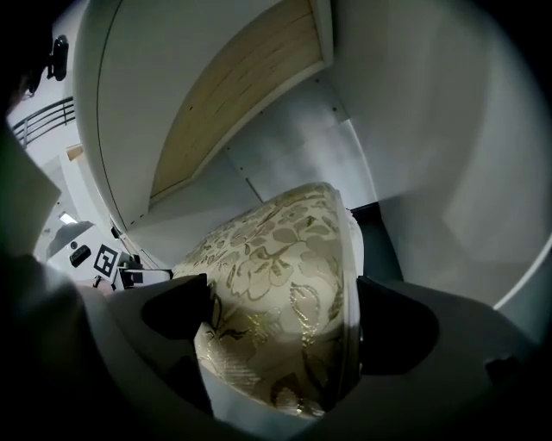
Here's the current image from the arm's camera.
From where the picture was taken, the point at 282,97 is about forty-one centimetres away.
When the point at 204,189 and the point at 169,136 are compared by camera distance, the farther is the point at 204,189.
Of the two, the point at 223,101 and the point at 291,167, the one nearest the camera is the point at 223,101.
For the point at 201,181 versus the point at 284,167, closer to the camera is the point at 201,181.
